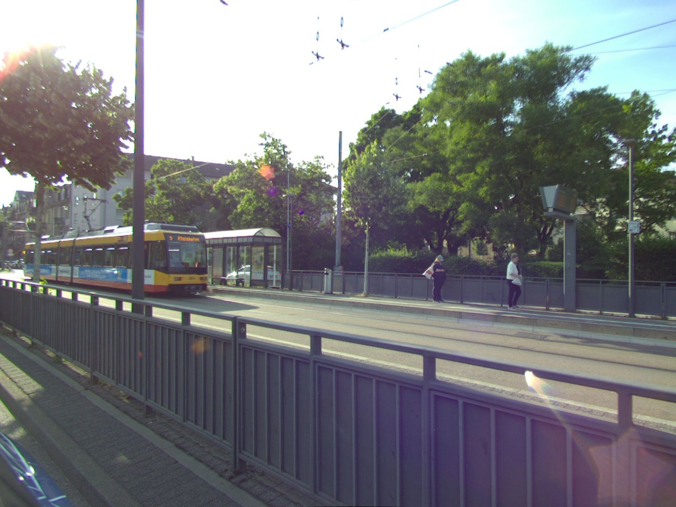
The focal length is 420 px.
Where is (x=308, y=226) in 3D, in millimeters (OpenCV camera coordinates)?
(-2343, -2118, 34096)

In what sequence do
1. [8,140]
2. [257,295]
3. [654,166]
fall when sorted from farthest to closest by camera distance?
[654,166] > [257,295] > [8,140]

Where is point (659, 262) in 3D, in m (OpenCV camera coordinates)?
(14.20, 0.39, 17.99)

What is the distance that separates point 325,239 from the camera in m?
33.7

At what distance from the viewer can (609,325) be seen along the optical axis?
886 centimetres

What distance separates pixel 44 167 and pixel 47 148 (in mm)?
428

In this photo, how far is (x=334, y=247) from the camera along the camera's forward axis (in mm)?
34482

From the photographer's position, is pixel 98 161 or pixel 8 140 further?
pixel 98 161

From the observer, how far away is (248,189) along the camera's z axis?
116 feet

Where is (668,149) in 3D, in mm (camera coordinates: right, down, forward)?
(28461, -8733, 35000)

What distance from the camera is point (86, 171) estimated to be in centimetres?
930

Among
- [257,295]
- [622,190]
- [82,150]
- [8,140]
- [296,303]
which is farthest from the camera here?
[622,190]

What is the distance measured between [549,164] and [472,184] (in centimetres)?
464

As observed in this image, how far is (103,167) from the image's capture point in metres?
9.43

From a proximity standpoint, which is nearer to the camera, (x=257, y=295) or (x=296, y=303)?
(x=296, y=303)

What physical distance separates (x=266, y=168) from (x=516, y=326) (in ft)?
93.9

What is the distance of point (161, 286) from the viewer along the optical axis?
18.5 meters

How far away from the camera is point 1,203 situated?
226 feet

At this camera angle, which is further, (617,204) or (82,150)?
(617,204)

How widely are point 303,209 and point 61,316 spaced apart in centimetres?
3006

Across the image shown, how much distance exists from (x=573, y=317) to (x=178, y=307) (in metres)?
12.7

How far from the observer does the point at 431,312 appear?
1203 centimetres

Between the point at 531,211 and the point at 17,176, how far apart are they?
22.6 meters
